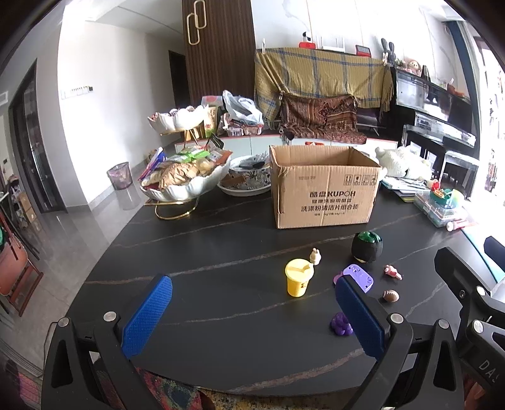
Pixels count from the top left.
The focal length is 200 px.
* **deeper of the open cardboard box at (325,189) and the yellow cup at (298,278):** the open cardboard box
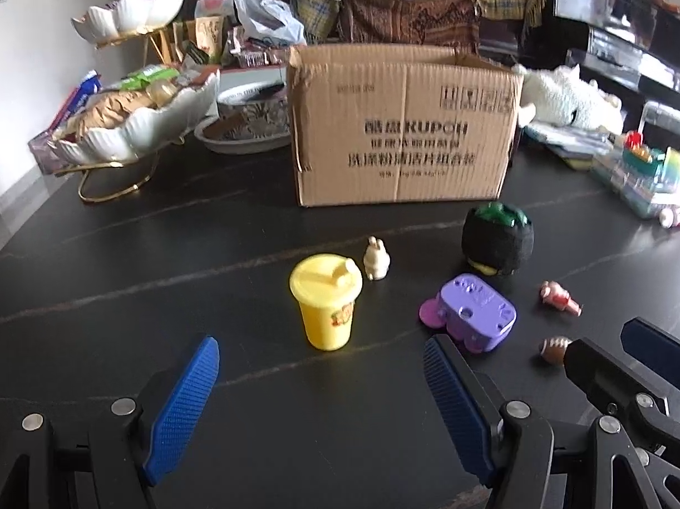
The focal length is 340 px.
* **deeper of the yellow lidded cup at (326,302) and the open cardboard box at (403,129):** the open cardboard box
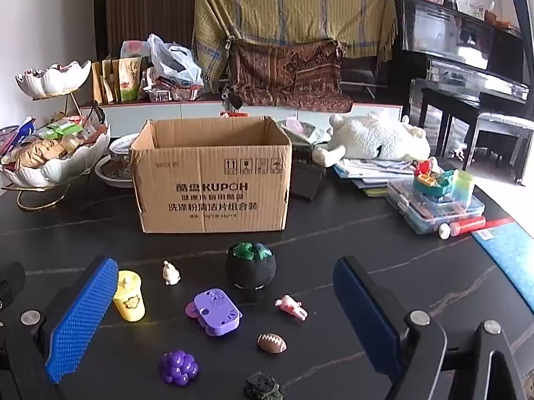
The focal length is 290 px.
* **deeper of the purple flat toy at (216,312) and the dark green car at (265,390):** the purple flat toy
